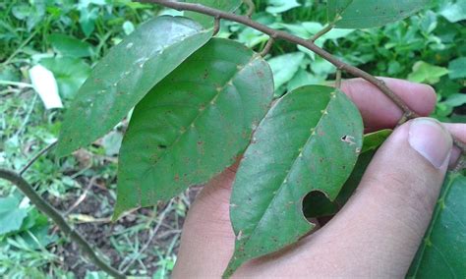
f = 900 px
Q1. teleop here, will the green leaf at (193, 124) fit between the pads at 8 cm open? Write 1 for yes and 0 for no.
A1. 1

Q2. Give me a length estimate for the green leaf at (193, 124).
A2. 7.2 cm

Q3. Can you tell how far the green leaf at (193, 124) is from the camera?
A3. 30.1 cm

